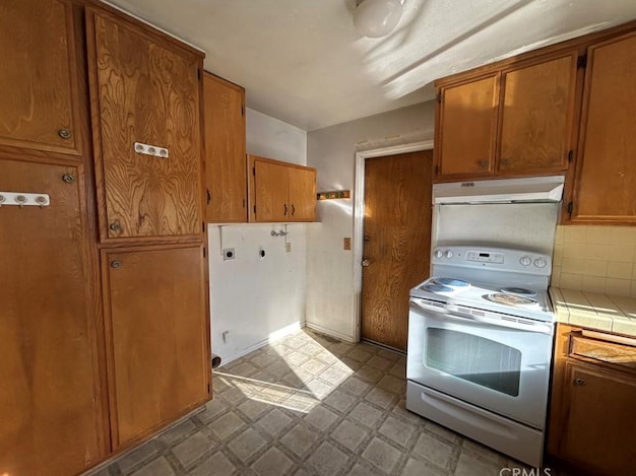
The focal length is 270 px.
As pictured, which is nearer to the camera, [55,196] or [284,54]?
[55,196]

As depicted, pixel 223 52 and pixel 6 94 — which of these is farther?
pixel 223 52

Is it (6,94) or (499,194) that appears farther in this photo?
(499,194)

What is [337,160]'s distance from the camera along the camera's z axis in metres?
2.91

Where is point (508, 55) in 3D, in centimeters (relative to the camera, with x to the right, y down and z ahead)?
(116, -111, 162)

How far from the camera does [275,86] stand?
207 cm

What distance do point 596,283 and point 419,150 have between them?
5.21 feet

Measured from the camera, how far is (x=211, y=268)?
2341mm

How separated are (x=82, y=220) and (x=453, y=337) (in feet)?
7.03

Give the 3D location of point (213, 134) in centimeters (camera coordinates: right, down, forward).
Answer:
(-73, -73, 188)

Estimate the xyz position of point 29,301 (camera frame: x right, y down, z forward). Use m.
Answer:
(-1.23, 0.27, 1.14)

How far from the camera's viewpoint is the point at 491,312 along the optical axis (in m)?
1.51

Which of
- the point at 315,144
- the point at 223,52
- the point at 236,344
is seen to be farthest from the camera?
the point at 315,144

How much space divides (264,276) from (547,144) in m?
2.49

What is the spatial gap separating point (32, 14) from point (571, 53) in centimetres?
261

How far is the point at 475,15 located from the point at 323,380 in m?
2.61

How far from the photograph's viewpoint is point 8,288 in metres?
1.09

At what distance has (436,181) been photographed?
1.98 meters

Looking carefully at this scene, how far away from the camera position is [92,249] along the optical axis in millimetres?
1313

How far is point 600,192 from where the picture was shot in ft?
4.84

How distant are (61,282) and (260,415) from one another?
1.45 meters

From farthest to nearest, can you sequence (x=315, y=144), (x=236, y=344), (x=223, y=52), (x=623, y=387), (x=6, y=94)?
(x=315, y=144) > (x=236, y=344) > (x=223, y=52) > (x=623, y=387) > (x=6, y=94)

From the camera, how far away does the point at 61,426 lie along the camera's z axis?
126 centimetres
